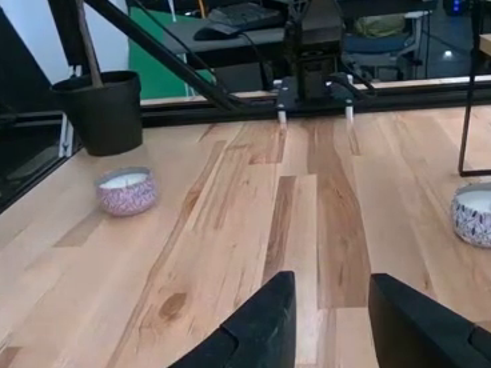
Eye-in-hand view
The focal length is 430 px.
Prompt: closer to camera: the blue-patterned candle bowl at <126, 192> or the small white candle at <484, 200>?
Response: I'd say the small white candle.

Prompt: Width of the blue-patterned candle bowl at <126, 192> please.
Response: It measures about 0.058 meters.

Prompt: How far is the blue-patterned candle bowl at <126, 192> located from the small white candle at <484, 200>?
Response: Around 0.348 meters, point to point.

